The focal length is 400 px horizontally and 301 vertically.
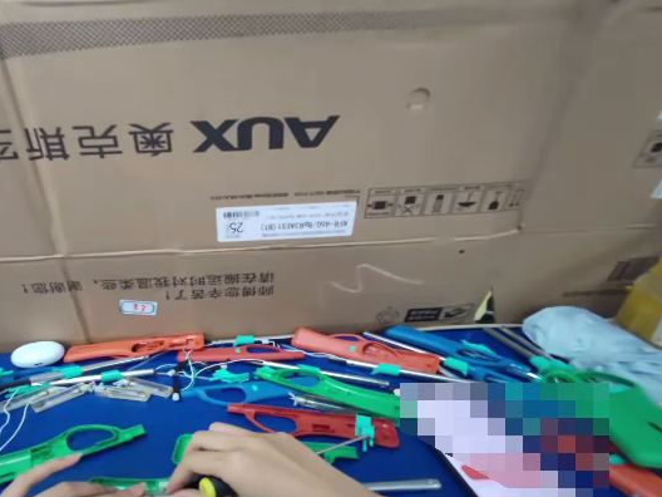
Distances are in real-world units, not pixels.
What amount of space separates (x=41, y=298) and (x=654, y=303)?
0.682m

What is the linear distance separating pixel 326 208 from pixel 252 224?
0.259 feet

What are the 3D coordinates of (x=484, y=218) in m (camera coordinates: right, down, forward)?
(0.151, -0.039, 0.510)

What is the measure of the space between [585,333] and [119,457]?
1.714 feet

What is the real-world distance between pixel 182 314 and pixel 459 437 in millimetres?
346

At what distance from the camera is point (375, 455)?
336mm

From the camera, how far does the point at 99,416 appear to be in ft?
1.030

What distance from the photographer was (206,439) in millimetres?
255

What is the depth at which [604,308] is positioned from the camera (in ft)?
2.226

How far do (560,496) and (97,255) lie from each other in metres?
0.469

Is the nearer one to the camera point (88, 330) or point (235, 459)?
point (235, 459)

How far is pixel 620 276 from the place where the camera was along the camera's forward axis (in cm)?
65.9

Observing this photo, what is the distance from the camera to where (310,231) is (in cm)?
44.8

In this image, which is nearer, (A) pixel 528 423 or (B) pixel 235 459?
(B) pixel 235 459

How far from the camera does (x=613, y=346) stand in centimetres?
52.0

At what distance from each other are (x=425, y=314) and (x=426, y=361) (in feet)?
0.349

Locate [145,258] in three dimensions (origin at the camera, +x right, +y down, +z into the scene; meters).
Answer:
(-0.199, 0.010, 0.404)

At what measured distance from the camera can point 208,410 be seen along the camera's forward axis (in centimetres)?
35.7

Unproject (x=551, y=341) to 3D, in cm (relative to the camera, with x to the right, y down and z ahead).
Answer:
(23.9, 14.6, 54.6)

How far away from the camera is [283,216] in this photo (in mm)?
431
